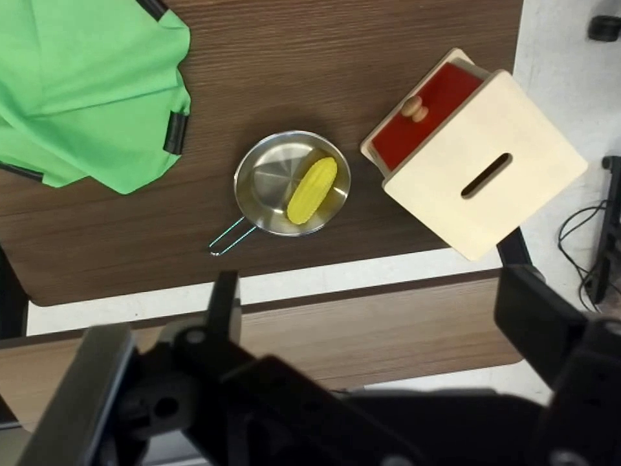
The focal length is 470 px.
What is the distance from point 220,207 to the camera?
23.73 inches

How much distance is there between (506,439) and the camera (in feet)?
0.281

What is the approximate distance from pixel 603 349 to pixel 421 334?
54.0cm

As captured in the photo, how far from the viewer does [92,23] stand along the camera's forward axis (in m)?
0.471

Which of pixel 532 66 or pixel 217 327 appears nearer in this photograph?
pixel 217 327

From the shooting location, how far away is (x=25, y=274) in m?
0.621

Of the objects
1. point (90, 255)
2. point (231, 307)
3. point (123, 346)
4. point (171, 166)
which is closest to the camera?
point (123, 346)

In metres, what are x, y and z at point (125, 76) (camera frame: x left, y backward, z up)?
(0.198, -0.499, 0.167)

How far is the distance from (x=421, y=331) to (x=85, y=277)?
457 mm

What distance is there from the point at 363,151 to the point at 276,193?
119mm

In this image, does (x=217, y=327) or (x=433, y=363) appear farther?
(x=433, y=363)

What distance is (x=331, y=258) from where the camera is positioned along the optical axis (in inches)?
26.22

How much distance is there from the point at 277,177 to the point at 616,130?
1.299 meters

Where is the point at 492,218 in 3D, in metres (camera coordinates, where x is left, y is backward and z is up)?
(-0.201, -0.534, 0.016)

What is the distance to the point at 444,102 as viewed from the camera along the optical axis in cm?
48.7

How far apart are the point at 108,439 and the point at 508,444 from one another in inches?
2.82

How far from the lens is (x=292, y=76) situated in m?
0.524

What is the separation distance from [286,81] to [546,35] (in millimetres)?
1038

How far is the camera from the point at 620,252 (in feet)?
5.135

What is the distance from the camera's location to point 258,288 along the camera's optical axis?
155.2cm

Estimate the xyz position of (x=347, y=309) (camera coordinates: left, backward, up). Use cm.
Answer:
(-4.5, -58.2, -9.3)

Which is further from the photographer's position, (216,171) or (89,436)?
(216,171)

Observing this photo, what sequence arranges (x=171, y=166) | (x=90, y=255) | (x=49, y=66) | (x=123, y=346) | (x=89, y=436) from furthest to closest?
(x=90, y=255), (x=171, y=166), (x=49, y=66), (x=123, y=346), (x=89, y=436)
